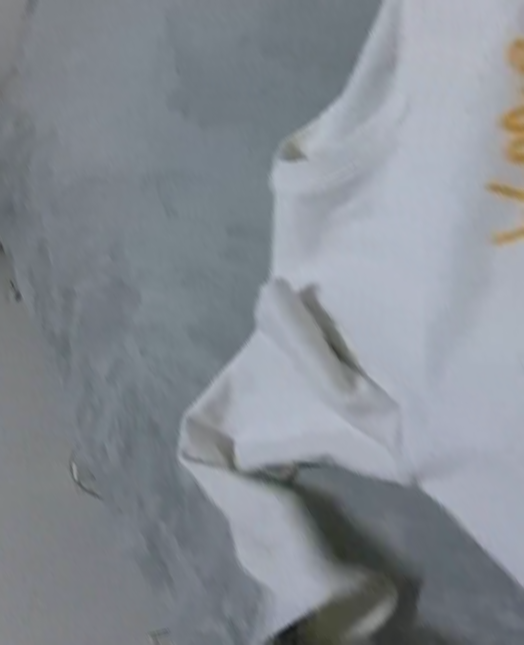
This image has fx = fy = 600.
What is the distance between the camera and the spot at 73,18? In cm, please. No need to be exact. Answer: 82 centimetres.
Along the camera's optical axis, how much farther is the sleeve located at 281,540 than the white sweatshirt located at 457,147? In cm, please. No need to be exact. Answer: 10 centimetres.
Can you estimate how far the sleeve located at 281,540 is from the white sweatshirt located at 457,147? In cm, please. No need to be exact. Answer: 24 centimetres.
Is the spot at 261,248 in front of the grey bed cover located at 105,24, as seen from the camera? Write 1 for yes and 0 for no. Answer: 1
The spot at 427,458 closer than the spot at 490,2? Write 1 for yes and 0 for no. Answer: 0
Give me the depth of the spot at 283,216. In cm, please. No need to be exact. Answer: 35 centimetres.
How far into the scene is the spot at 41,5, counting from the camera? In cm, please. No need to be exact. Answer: 103 centimetres.
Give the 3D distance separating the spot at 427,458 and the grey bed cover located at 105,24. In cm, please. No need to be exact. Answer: 65 centimetres.
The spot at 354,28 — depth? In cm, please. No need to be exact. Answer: 31 centimetres.
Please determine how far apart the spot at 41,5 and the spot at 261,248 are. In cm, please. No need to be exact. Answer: 96 centimetres.
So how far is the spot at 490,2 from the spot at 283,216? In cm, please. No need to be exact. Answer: 17 centimetres.
